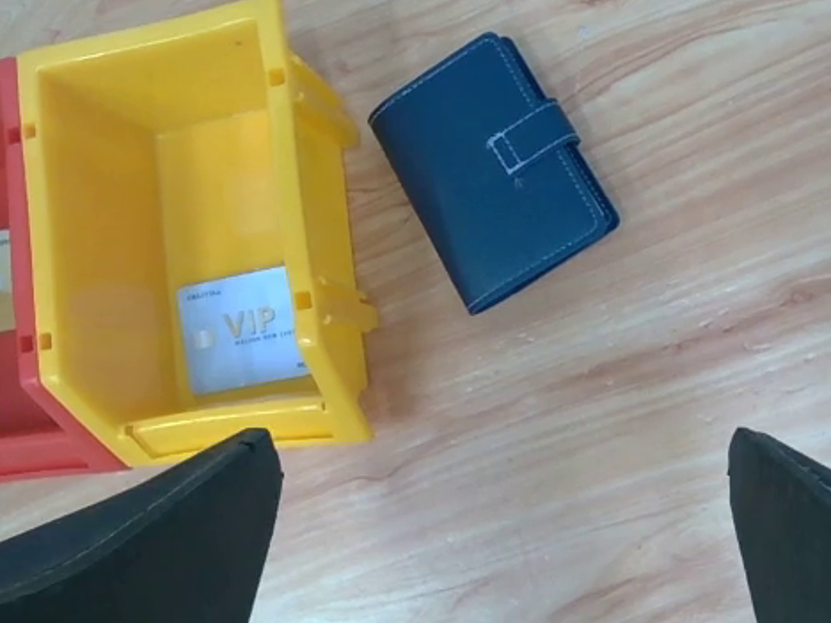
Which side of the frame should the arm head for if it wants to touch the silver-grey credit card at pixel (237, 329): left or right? left
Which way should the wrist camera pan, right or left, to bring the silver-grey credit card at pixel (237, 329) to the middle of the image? left
